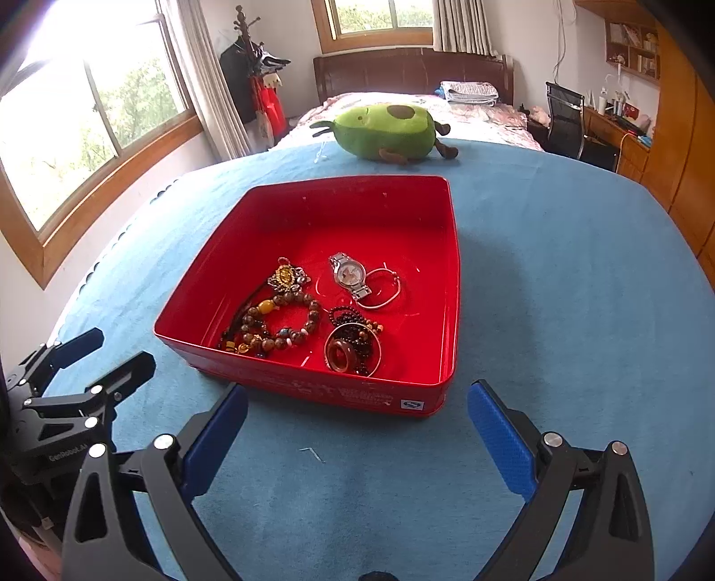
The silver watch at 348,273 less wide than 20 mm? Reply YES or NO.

NO

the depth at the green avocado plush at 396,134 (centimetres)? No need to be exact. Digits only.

38

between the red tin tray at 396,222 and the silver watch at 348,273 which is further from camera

red tin tray

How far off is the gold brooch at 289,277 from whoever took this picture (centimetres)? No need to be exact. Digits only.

29

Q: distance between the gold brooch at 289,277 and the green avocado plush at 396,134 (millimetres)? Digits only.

301

